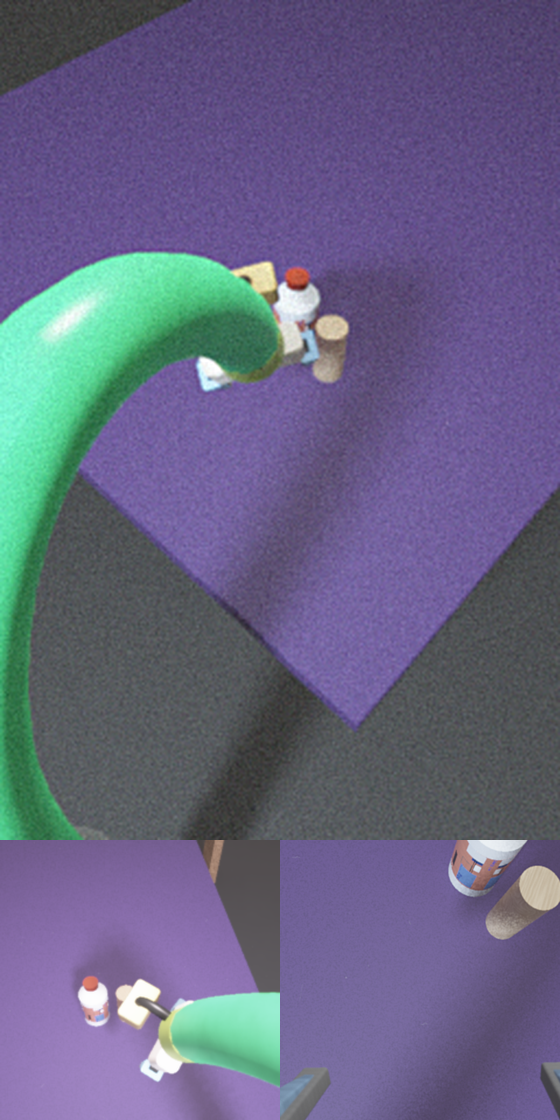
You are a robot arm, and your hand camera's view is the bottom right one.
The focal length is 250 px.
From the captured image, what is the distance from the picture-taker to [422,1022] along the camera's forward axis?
0.850ft

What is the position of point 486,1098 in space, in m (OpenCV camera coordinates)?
(0.070, 0.125, 0.253)

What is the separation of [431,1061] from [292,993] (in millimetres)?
151

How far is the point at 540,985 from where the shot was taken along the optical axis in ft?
0.896

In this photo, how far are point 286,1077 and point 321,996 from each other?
77 mm

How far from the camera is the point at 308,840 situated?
276 mm

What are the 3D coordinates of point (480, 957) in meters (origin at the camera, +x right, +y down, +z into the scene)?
(0.069, -0.025, 0.272)

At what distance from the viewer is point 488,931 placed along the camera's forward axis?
10.90 inches

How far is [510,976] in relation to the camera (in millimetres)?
272

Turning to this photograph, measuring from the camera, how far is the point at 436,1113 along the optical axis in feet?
0.815

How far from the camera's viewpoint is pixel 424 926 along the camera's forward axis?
0.272 meters

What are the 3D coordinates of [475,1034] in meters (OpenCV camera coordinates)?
(0.061, 0.059, 0.261)

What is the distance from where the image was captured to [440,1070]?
254 millimetres

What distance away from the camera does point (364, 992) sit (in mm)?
259
